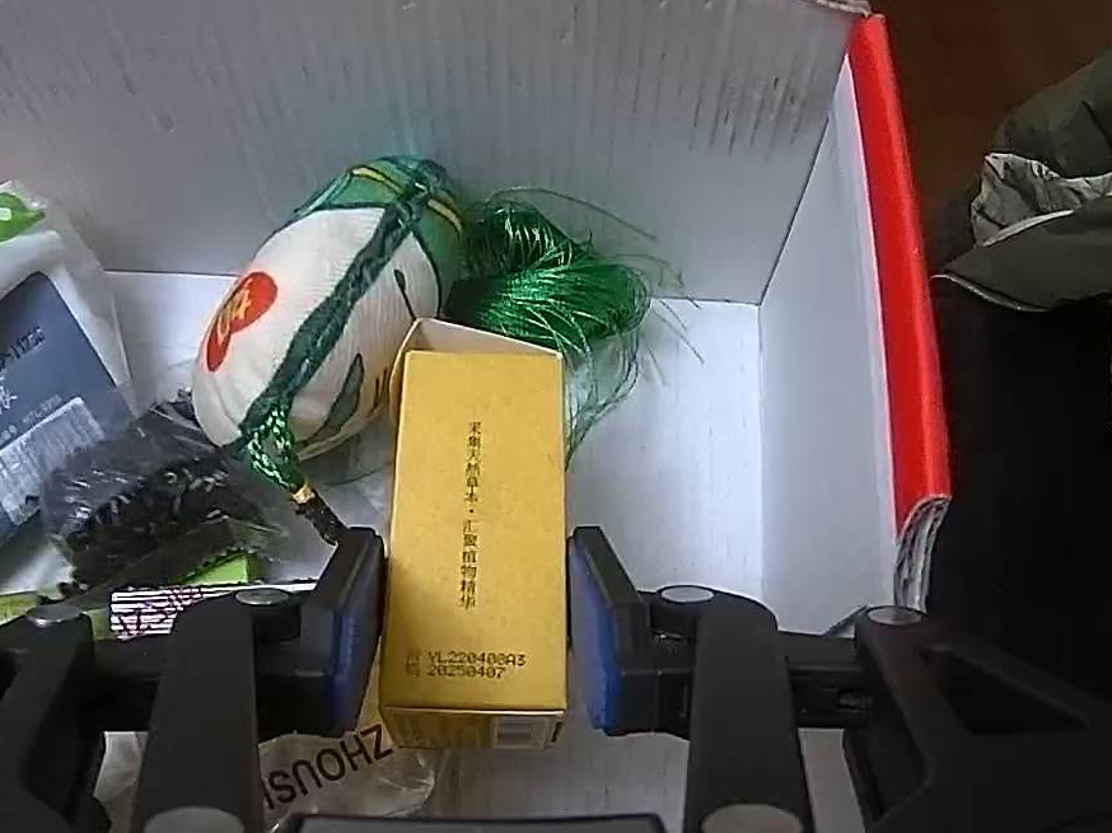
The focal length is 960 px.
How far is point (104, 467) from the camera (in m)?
0.204
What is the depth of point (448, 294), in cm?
19.5
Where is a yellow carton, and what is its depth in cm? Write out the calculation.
Pixel: (480, 500)
Opposite edges: (391, 532), (563, 540)
Apparent size = √((563 − 391)² + (540 − 532)²) = 172 px
Actual size ≈ 2.4 cm
Distance = focal length × actual size ÷ apparent size = 960 × 2.4 ÷ 172 = 13.4 cm
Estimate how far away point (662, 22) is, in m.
0.167
